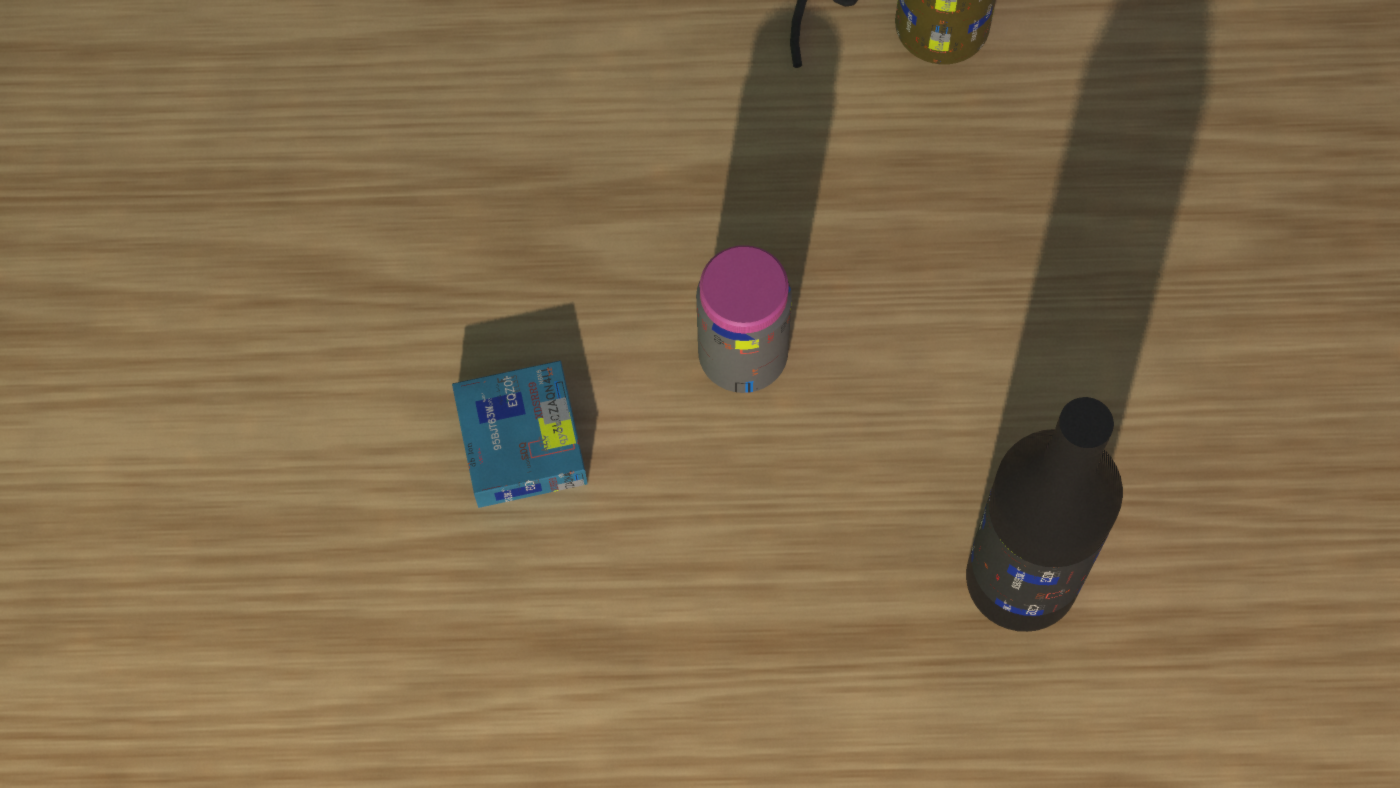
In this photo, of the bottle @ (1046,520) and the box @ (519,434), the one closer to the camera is the bottle.
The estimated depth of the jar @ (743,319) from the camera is 1.51 metres.
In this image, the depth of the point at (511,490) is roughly 1.57 metres.
